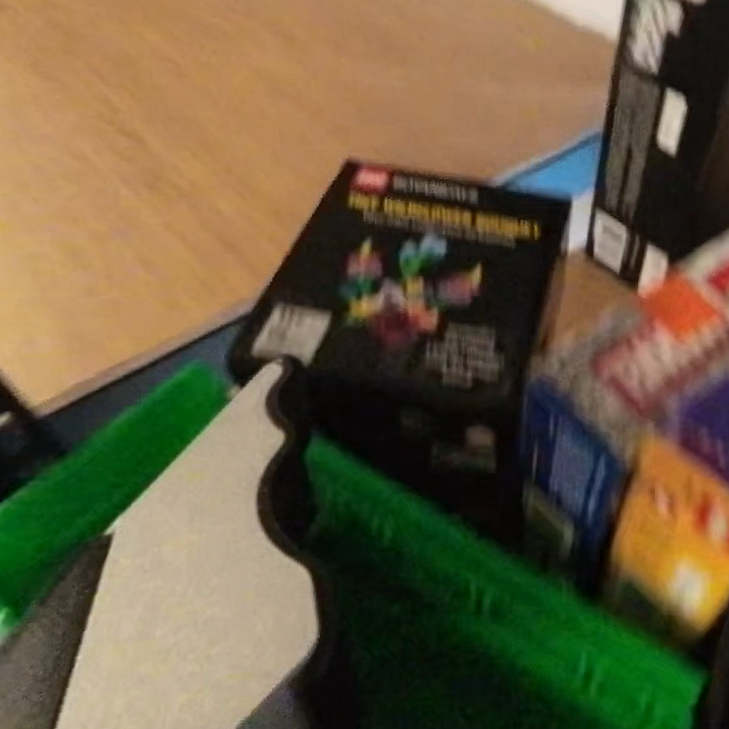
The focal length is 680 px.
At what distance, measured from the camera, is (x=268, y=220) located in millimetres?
517

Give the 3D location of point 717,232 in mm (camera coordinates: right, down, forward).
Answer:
(217, -82, 380)

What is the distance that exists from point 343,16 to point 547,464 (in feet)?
2.018

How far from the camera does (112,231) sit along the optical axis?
0.527 metres

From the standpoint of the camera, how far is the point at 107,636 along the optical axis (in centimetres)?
8.1

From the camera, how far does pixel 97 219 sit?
538 mm

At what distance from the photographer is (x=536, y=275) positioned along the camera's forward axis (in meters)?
0.283

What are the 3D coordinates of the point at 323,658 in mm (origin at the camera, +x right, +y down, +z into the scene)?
(-3, 31, 73)

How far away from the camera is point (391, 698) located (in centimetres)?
28.0

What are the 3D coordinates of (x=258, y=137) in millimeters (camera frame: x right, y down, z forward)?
(-72, -176, 586)

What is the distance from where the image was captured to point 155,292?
18.92 inches

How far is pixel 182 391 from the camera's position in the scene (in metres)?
0.291

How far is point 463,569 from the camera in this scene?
0.776 feet
